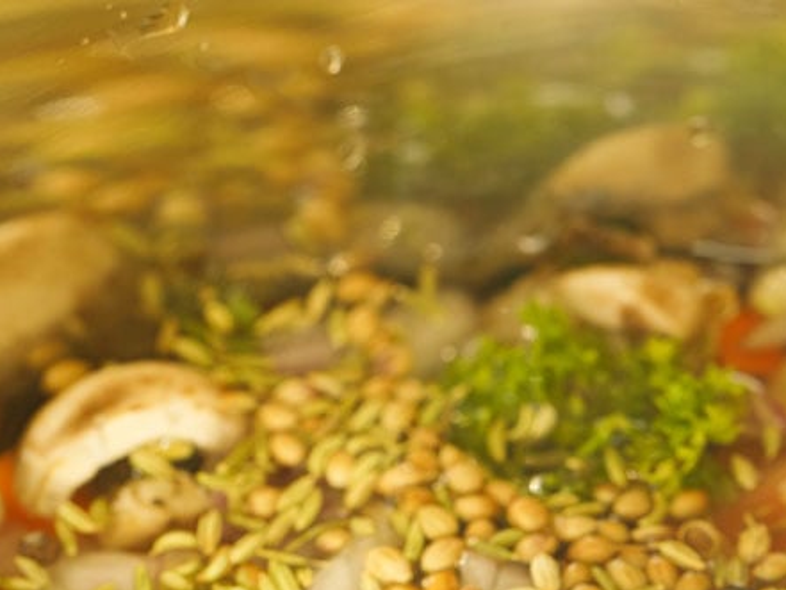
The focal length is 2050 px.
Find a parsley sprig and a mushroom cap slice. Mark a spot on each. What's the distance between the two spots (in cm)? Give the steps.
Parsley sprig: pixel (590, 407), depth: about 27.8 cm
Mushroom cap slice: pixel (120, 425), depth: about 27.0 cm
Gap in the image plane: about 6.2 cm
Depth gap = 27.8 - 27.0 = 0.8 cm
Total distance = sqrt(gap in the image plane^2 + depth gap^2) = sqrt(6.2^2 + 0.8^2) = 6.3 cm
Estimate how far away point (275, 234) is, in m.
0.299
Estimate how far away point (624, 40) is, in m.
0.290
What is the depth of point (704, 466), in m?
0.272
